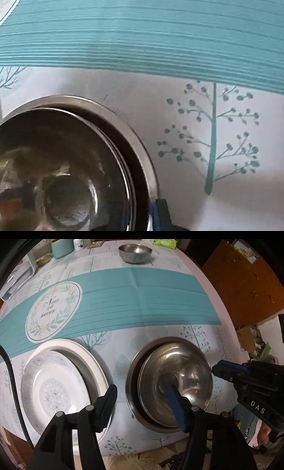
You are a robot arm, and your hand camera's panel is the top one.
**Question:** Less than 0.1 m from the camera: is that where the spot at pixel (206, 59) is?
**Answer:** no

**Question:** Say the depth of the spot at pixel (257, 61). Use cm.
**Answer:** 21 cm

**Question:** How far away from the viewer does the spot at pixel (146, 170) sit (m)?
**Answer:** 0.14 m

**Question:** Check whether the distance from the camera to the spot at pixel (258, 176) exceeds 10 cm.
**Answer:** yes

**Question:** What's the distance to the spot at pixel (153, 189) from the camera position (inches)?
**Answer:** 5 in

